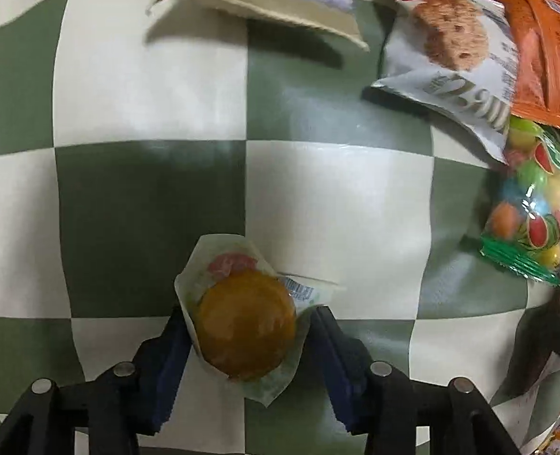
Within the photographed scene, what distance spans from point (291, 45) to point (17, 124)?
13.1cm

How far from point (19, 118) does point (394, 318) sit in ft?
0.67

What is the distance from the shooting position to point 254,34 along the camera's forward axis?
10.6 cm

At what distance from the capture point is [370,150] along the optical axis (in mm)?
117

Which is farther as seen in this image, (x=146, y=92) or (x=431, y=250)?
(x=431, y=250)

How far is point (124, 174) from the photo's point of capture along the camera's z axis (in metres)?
0.10

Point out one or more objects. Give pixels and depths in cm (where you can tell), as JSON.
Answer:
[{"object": "gumball bag", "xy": [534, 208]}, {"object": "orange bag", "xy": [553, 55]}, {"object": "clear-wrapped orange jelly", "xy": [245, 332]}, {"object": "checkered desk", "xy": [134, 208], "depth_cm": 10.5}, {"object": "cookie pack", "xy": [447, 51]}]

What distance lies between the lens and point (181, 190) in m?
0.11

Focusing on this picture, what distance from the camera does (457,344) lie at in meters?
0.13

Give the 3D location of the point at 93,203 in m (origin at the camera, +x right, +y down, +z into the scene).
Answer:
(-0.076, -0.010, 0.102)

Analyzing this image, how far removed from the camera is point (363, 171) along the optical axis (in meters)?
0.12

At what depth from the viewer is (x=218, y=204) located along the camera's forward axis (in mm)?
111

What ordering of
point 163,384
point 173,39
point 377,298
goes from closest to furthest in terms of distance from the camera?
point 163,384 → point 173,39 → point 377,298

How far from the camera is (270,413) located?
0.394ft

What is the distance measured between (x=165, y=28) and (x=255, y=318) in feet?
0.40

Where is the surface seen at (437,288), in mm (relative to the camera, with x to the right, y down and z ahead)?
(81, 30, 131)

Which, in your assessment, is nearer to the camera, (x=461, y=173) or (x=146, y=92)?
(x=146, y=92)

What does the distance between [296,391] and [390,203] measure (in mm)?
94
